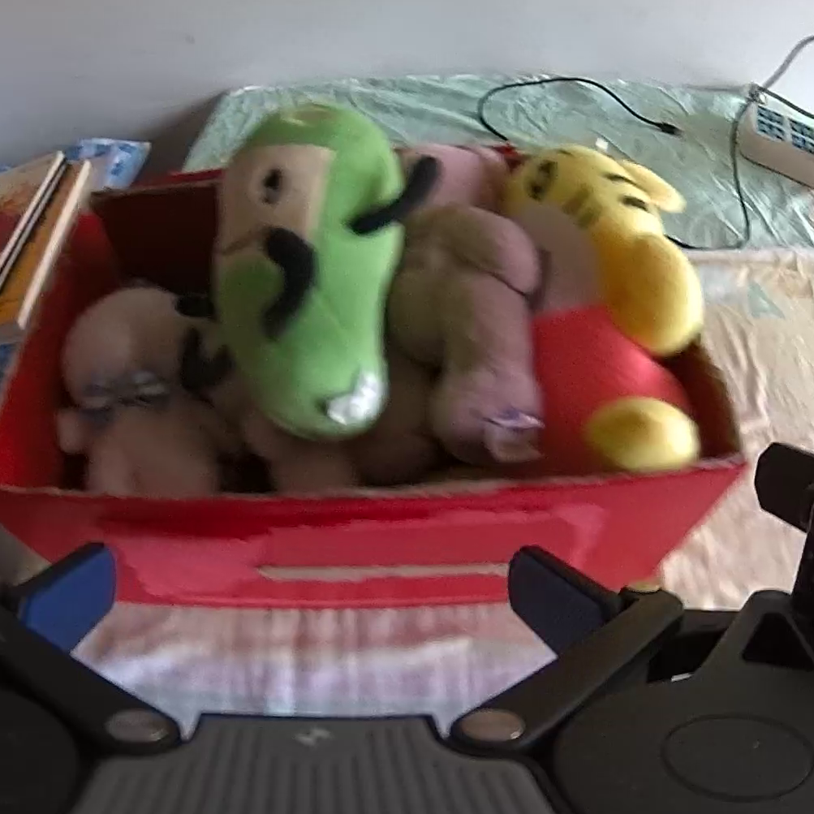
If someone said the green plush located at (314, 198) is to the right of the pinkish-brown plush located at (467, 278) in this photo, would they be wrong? yes
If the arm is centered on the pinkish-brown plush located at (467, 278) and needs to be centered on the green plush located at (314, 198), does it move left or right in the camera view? left
